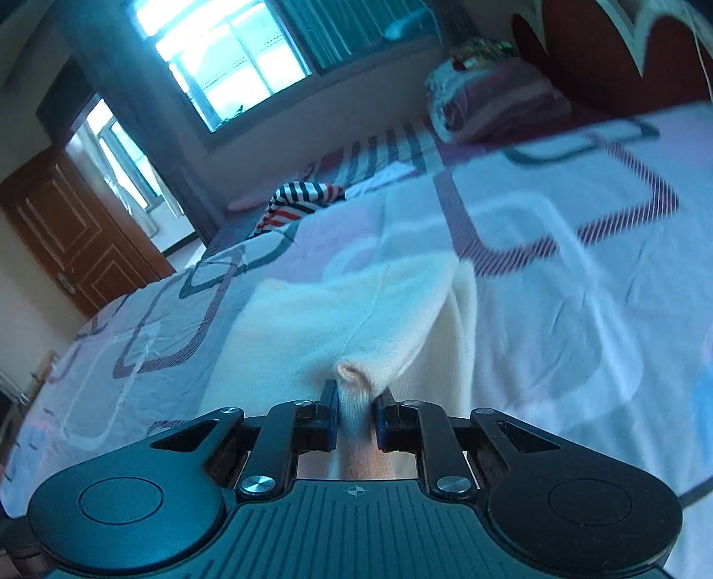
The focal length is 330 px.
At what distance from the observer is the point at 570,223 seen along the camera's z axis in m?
0.24

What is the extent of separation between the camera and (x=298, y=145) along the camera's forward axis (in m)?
1.81

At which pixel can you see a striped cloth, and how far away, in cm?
[299,201], 95.2 cm

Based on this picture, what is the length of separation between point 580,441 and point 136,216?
15.244 feet

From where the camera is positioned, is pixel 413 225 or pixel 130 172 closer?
pixel 413 225

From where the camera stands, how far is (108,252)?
214.8cm

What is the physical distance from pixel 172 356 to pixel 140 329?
197mm

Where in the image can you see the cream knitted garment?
(357, 312)

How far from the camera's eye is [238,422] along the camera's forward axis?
0.08 metres

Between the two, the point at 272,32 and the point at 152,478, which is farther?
the point at 272,32

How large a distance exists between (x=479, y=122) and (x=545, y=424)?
3.909 feet

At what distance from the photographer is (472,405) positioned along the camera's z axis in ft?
0.59

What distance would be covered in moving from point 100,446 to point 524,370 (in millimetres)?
497

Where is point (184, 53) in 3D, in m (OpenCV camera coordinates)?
(-1.174, -1.763, 1.575)

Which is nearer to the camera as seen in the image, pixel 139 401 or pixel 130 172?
pixel 139 401

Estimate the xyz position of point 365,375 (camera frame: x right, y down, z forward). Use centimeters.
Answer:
(0.4, 2.5, 12.0)

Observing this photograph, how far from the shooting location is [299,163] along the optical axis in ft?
6.16

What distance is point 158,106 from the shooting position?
63.12 inches

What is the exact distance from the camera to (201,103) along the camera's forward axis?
178.6 cm
